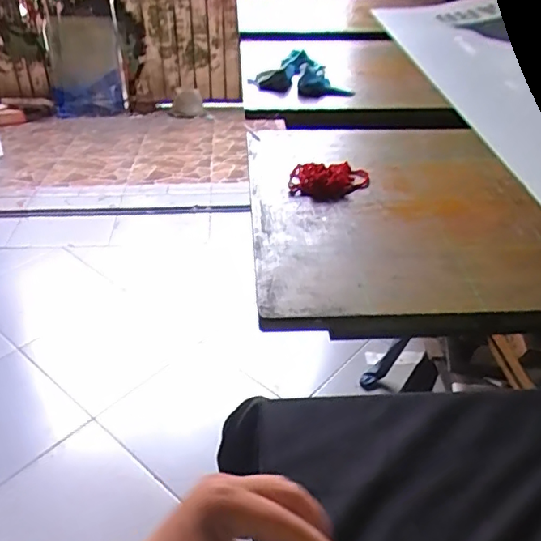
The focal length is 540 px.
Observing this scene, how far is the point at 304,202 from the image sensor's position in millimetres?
609

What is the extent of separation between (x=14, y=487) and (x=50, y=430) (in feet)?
0.51

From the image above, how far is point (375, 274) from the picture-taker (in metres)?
0.51

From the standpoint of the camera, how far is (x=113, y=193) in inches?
94.41

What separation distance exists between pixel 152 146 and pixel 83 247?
81.8 cm

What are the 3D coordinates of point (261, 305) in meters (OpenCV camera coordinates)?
(-0.007, 0.031, 0.471)

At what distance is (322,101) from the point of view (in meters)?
0.88

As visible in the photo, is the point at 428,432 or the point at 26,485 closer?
the point at 428,432

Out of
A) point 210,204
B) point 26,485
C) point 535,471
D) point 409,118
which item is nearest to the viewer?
point 535,471

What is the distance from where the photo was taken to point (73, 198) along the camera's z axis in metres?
2.38

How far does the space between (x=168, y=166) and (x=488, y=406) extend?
7.857ft

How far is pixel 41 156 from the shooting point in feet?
8.42

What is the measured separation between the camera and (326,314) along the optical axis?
0.47 metres

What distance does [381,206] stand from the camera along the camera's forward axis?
60.1 cm

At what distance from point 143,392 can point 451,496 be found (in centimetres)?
134.0

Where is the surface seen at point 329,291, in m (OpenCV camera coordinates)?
(0.053, 0.019, 0.487)

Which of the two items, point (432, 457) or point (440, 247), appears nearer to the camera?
point (432, 457)

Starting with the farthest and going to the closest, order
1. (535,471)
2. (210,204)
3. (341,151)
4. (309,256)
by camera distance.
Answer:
(210,204), (341,151), (309,256), (535,471)

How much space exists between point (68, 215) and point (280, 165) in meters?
1.82

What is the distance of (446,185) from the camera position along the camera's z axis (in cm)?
63.8

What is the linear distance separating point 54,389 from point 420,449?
1.43 meters

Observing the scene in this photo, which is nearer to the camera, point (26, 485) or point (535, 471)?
point (535, 471)

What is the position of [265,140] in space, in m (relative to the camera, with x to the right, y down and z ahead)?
(-0.007, -0.177, 0.739)
